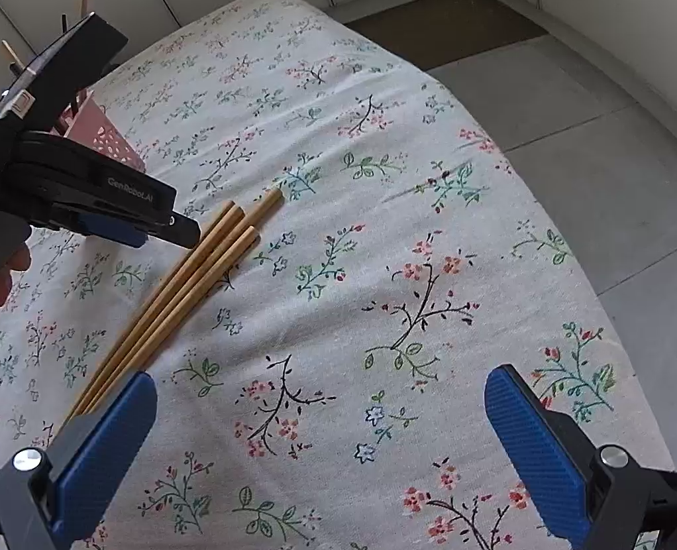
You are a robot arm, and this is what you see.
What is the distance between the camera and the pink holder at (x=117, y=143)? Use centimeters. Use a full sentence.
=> The pink holder at (x=117, y=143) lies at roughly 32.6 cm from the camera.
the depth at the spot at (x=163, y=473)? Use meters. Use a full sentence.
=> The estimated depth of the spot at (x=163, y=473) from the camera is 0.192 m.
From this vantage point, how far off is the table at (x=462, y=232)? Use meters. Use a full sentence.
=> The table at (x=462, y=232) has a depth from the camera of 0.211 m.
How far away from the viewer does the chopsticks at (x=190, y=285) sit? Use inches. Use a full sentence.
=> From where the picture was taken, the chopsticks at (x=190, y=285) is about 9.9 in away.
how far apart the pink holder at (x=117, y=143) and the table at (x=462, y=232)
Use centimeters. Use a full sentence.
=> As the crow flies, the pink holder at (x=117, y=143) to the table at (x=462, y=232) is 31.1 cm.
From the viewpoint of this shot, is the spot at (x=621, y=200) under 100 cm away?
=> Yes
